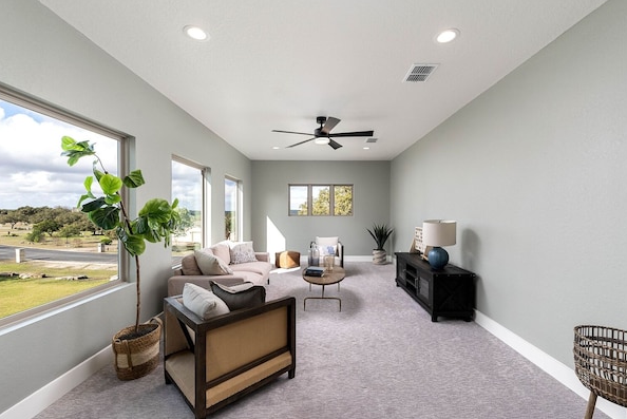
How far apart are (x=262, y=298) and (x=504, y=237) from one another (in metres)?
2.59

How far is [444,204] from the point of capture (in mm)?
4138

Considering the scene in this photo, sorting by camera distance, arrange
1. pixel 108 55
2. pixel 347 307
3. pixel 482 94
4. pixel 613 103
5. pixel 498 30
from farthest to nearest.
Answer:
pixel 347 307 > pixel 482 94 > pixel 108 55 > pixel 498 30 > pixel 613 103

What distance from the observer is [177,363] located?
201 centimetres

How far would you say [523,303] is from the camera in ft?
8.21

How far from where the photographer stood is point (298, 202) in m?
7.45

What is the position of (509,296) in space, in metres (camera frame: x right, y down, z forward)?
(2.07, 0.92, 2.69)

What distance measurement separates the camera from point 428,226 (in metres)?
3.56

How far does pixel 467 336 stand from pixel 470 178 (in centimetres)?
195

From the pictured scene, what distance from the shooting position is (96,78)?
7.79ft

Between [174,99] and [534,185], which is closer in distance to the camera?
[534,185]

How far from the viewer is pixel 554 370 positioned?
2114 millimetres

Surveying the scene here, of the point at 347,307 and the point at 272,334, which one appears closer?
the point at 272,334

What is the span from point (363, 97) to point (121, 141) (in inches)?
110

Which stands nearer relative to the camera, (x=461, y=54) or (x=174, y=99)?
(x=461, y=54)

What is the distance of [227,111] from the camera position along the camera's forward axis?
383 centimetres

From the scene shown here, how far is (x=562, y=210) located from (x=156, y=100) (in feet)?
14.0

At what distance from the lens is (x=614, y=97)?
1.75 meters

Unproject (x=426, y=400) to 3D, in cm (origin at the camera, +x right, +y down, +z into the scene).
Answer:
(84, 141, 188)

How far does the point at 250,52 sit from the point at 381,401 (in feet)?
10.0

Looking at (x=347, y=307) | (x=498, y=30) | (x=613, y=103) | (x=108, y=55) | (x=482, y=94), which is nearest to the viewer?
(x=613, y=103)

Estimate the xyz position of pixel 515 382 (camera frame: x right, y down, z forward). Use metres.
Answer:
(1.65, 1.42, 2.06)

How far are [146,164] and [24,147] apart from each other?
3.46 ft
